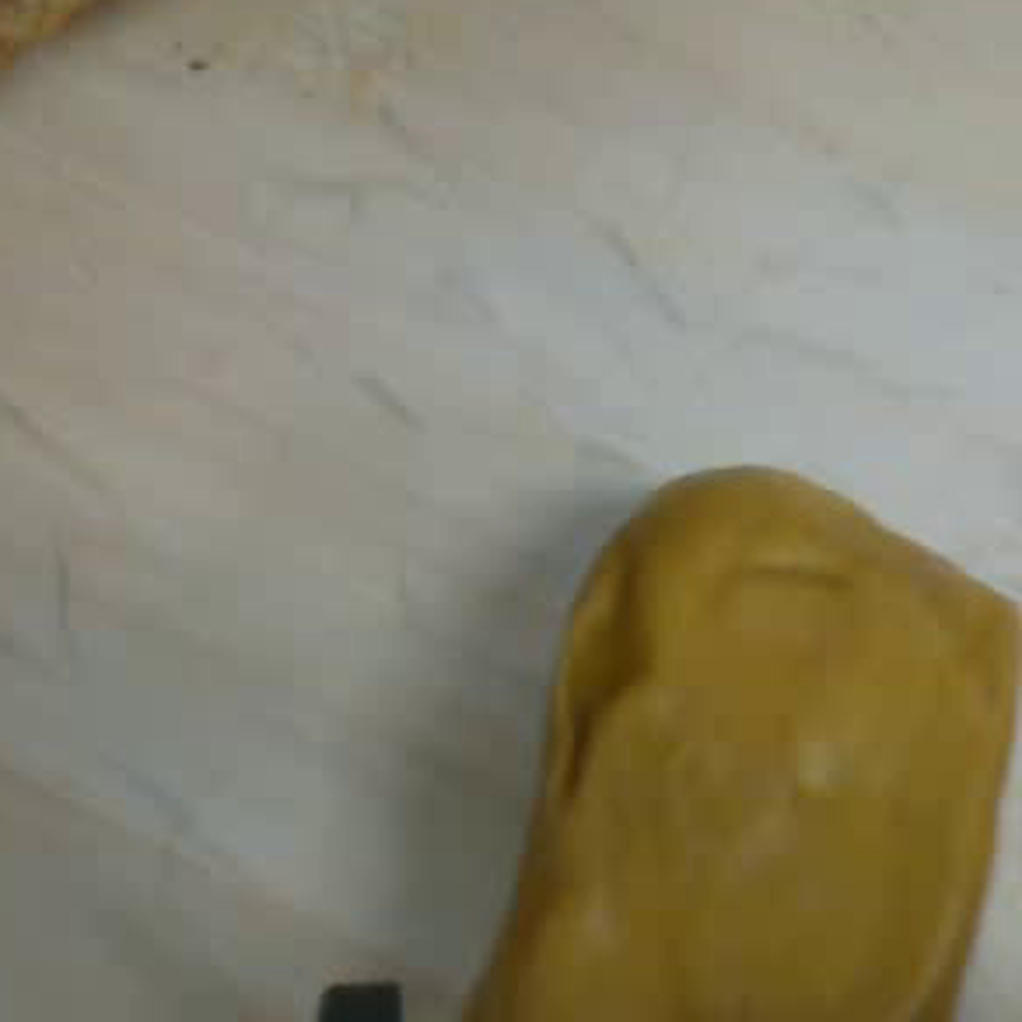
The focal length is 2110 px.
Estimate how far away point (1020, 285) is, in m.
0.280
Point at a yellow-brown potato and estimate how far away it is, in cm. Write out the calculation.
Pixel: (708, 1016)
Endpoints: (534, 827), (967, 941)
Size in the image = √((967 - 534)² + (941 - 827)²) = 448 px
Physical size ≈ 4.9 cm
Distance = focal length × physical size / size in the image = 2110 × 4.9 / 448 = 23.1 cm
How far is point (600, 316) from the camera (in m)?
0.275
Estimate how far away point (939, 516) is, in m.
0.273
